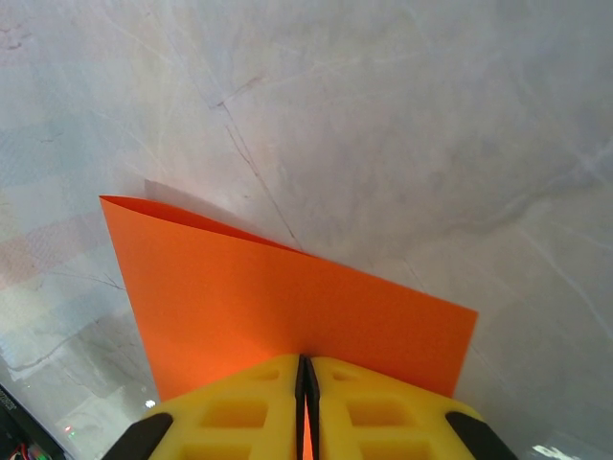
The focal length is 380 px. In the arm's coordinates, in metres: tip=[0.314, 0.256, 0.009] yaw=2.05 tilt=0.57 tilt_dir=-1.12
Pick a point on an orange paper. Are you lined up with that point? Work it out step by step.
Orange paper: at (226, 299)
Spot straight below the gripper: (309, 371)
Offset right in the image ≈ -0.023 m
Offset up in the image ≈ 0.014 m
Image right, in the arm's axes = (cos(yaw), sin(yaw)) = (cos(2.05), sin(2.05)) = (-0.461, 0.887)
Image up, in the arm's axes = (-sin(yaw), cos(yaw)) = (-0.887, -0.461)
Move = offset right × image right + offset up × image up = -0.023 × (-0.461, 0.887) + 0.014 × (-0.887, -0.461) = (-0.002, -0.027) m
Target = tip + move = (0.314, 0.256) + (-0.002, -0.027) = (0.312, 0.229) m
Distance to move = √((-0.002)² + (-0.027)²) = 0.027 m
Lined up (within 0.02 m)? 0.027 ≥ 0.02, so no
